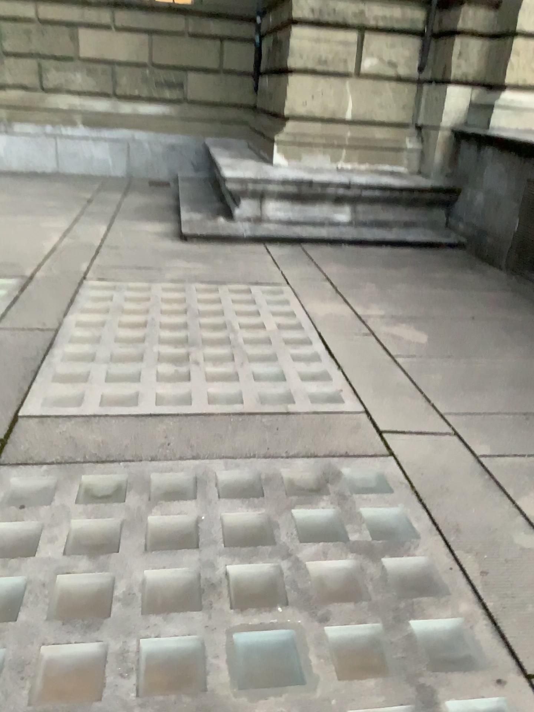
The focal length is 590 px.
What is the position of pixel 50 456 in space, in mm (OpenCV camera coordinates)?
(-913, 457, 2494)

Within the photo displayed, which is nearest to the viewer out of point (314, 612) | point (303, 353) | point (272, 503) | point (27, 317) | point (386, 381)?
point (314, 612)

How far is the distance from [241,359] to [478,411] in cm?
138

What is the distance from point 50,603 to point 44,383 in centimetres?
153

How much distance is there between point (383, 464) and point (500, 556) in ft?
2.11

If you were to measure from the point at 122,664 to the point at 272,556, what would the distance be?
0.62m

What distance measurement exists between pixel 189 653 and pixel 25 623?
1.62 ft

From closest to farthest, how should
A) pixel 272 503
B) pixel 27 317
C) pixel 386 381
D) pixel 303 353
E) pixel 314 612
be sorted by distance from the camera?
1. pixel 314 612
2. pixel 272 503
3. pixel 386 381
4. pixel 303 353
5. pixel 27 317

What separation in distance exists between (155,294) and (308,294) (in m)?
1.22

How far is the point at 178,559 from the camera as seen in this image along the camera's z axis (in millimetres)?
2004

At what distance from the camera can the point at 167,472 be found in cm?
244

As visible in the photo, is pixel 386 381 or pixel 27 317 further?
pixel 27 317

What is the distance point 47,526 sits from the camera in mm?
2100

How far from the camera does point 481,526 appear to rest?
2.26 meters

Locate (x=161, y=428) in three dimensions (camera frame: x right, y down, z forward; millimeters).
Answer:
(-490, 375, 2758)

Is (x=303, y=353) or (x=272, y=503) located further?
(x=303, y=353)

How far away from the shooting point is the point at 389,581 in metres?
1.97

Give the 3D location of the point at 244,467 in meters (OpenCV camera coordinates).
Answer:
(-0.09, 0.51, 2.52)

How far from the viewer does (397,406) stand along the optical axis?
3143 mm

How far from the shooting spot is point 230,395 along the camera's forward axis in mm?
3131

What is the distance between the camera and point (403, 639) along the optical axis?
5.74ft

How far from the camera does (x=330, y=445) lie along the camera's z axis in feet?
8.98

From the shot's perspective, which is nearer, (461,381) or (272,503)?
(272,503)
